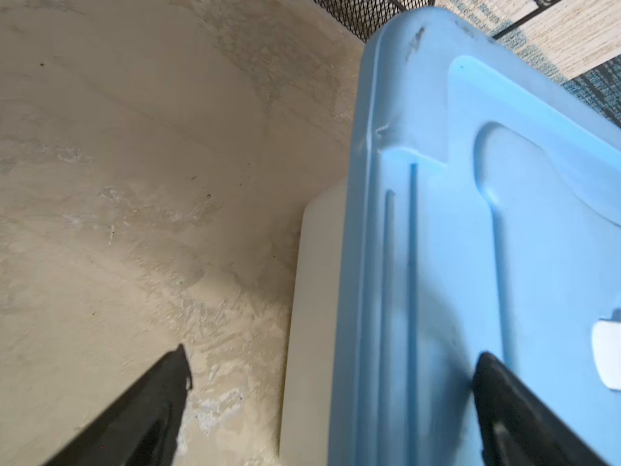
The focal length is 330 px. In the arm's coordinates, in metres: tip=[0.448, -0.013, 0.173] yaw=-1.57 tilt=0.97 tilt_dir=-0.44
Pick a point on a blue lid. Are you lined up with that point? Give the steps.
Blue lid: pixel (526, 228)
Going straight down, the gripper lands at: (327, 374)
Offset right in the picture: about 0.073 m
Offset up in the picture: about 0.043 m
Picture right, in the arm's axes = (cos(yaw), sin(yaw)) = (cos(-1.57), sin(-1.57)) = (0.001, -1.000)
Picture up, in the arm's axes = (-sin(yaw), cos(yaw)) = (1.000, 0.001)
Move = offset right * picture right + offset up * picture up = 0.073 * (0.001, -1.000) + 0.043 * (1.000, 0.001) = (0.043, -0.073) m
Goal = tip + move = (0.448, -0.013) + (0.043, -0.073) = (0.491, -0.086) m
Distance to move = sqrt(0.043^2 + (-0.073)^2) = 0.085 m
Lined up (within 0.02 m)? 0.085 >= 0.02, so no
